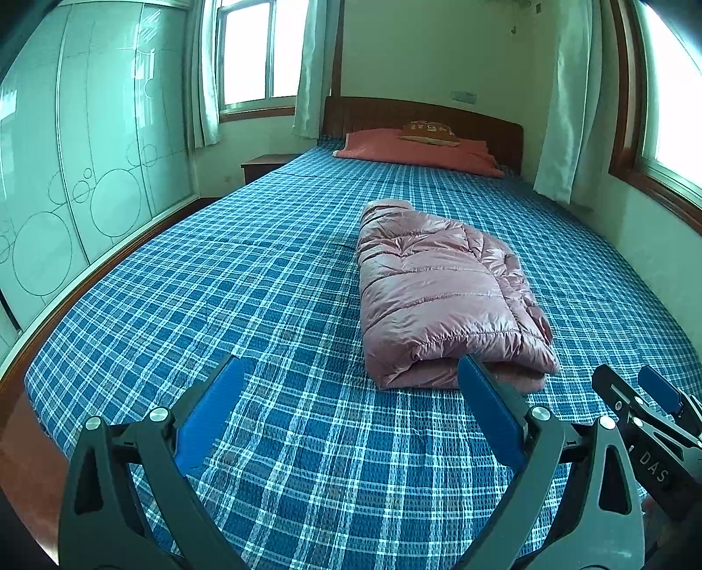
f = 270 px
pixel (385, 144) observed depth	1.42 meters.
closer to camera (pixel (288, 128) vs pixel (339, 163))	Pixel (339, 163).
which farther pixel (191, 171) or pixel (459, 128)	Pixel (191, 171).
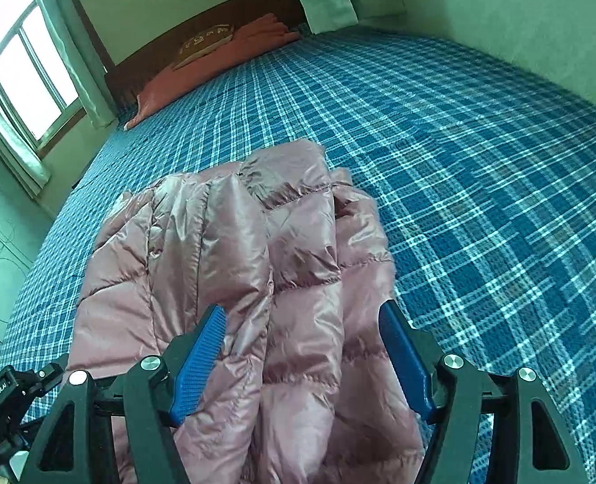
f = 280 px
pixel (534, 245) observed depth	0.16 meters.
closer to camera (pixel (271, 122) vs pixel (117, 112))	Pixel (271, 122).
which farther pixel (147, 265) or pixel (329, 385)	Pixel (147, 265).
